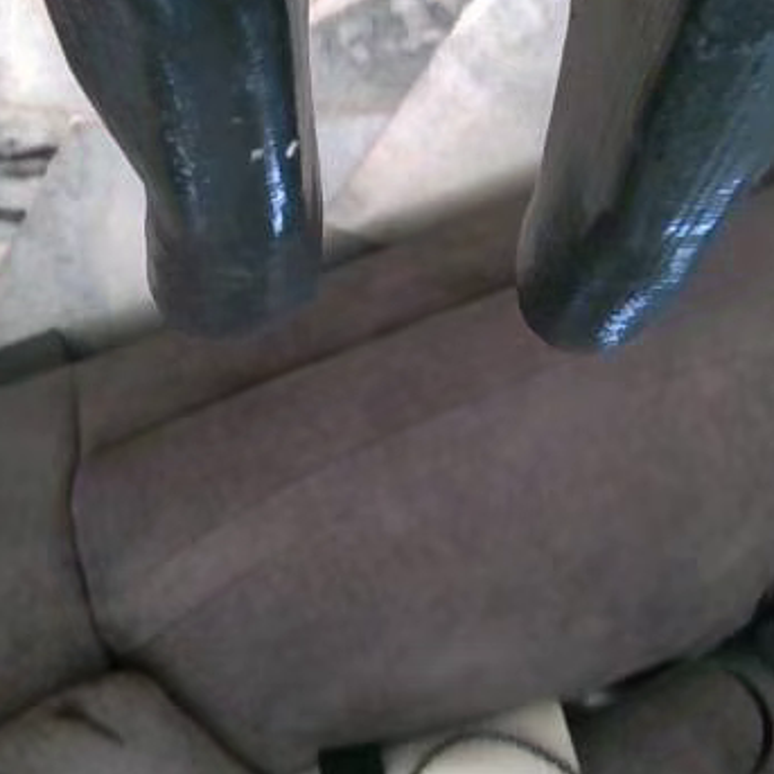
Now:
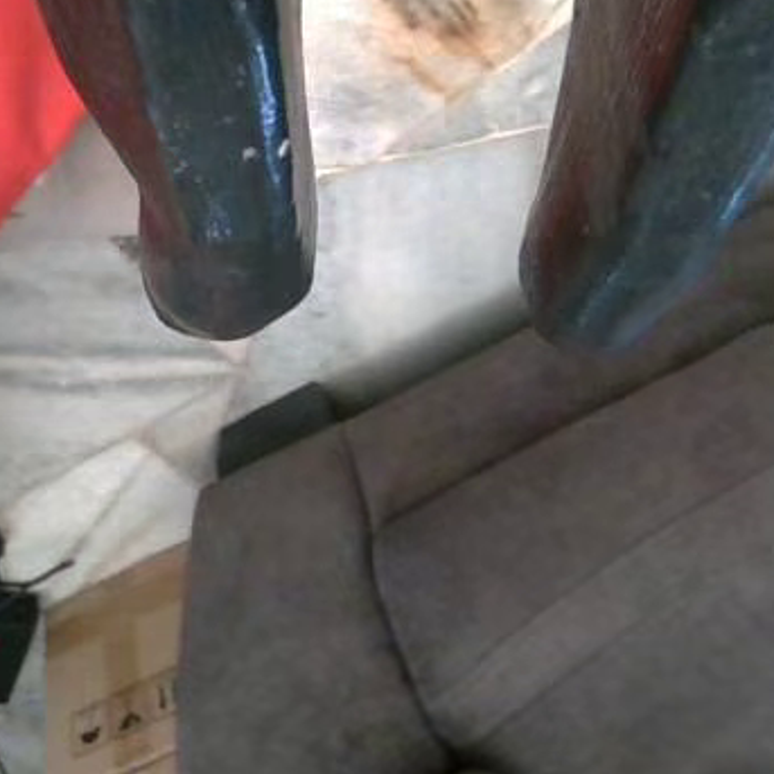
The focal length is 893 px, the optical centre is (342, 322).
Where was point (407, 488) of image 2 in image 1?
[119, 425]
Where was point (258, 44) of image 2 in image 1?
on the gripper
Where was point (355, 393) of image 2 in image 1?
[92, 341]
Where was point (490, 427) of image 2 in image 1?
[205, 377]
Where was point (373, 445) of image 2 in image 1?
[97, 387]
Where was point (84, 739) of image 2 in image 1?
out of view
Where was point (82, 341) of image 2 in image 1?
out of view
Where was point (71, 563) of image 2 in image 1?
out of view
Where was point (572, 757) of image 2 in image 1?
[225, 669]
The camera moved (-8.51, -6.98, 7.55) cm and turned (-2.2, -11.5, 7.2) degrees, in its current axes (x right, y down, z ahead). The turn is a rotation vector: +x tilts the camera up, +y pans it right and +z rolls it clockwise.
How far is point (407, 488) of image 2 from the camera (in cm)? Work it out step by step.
In image 1: (119, 425)
Lens distortion: small
With the camera's turn undone = (119, 425) rotated by (2.2, 11.5, -7.2) degrees = (315, 403)
Shift in x = 315 - 407 = -92 px
Pixels from centre = 315 - 342 = -27 px
Depth = (focal length * move right - pixels from centre * move ahead) / shift = (893 * (-8.51) - (-27) * 7.55) / (-92) = (-7599.43 - (-203.85)) / (-92) = -7395.58 / (-92) = 80.4 cm
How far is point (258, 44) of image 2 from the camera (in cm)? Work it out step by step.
In image 1: it moves with the camera, so can't triangulate
Depth by eye ~ 5.7 cm
